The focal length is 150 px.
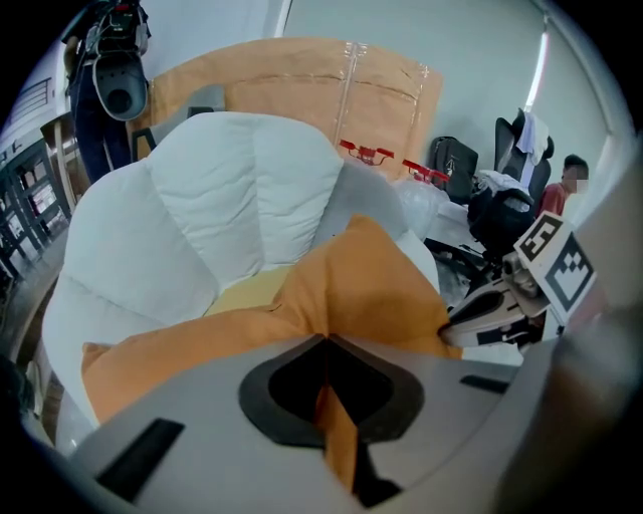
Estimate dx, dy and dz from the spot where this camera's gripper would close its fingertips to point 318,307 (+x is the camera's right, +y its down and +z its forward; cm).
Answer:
(-1.1, -1.1, 1.3)

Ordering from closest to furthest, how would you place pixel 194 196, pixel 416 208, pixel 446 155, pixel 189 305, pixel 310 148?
pixel 194 196 < pixel 189 305 < pixel 310 148 < pixel 416 208 < pixel 446 155

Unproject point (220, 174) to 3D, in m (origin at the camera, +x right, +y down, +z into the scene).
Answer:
(-0.200, -0.163, 0.243)

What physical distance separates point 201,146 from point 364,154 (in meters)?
0.496

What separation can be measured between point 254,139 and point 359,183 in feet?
0.895

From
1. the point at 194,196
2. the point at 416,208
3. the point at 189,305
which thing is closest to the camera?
the point at 194,196

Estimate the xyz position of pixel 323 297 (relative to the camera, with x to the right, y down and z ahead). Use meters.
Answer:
(0.000, 0.035, 0.126)

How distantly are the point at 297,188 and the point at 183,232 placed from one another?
0.261 meters

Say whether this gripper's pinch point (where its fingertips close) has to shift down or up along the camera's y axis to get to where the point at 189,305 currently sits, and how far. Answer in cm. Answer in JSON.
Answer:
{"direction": "down", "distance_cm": 5.3}

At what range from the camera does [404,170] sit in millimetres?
540

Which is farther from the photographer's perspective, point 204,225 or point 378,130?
point 378,130

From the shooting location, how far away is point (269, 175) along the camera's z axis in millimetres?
305

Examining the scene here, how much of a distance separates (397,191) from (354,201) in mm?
308

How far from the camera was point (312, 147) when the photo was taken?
326 millimetres

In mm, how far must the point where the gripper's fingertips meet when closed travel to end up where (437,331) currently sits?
140

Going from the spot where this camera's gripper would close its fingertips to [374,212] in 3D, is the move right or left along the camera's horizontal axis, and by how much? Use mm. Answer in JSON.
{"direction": "right", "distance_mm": 124}

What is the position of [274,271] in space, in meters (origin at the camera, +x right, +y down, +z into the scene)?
(-0.130, 0.040, 0.399)

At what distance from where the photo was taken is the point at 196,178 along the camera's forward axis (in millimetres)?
219

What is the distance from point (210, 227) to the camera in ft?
0.853

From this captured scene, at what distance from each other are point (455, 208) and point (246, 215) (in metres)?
1.160

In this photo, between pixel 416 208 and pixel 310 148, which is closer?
pixel 310 148

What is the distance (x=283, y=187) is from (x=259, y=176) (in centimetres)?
5.9

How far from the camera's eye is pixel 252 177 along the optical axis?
29.0 cm

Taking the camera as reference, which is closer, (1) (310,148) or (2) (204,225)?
(2) (204,225)

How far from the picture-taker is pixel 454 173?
2.197 feet

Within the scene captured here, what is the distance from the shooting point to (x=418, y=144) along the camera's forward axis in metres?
0.558

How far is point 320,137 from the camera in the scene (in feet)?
1.097
